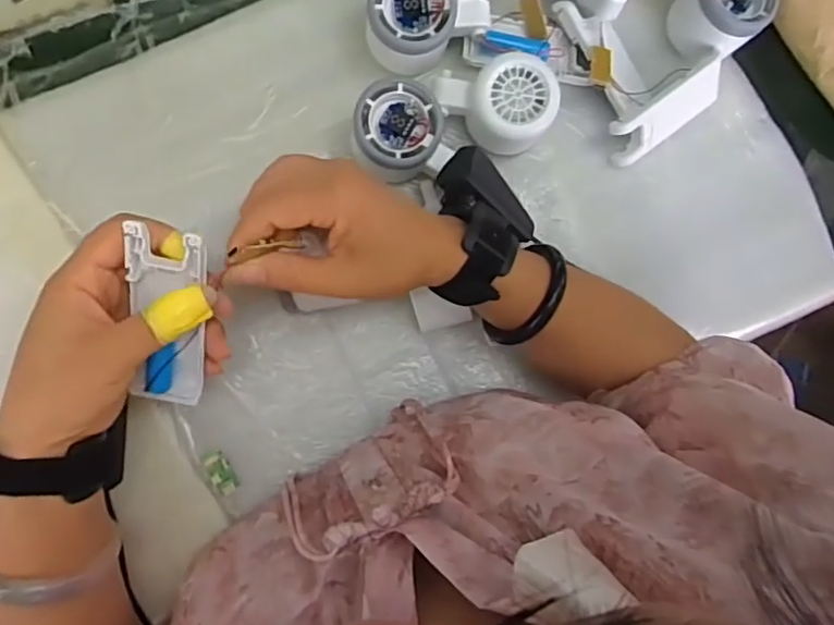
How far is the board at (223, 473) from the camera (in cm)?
41.9
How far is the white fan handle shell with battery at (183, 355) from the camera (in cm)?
33.3
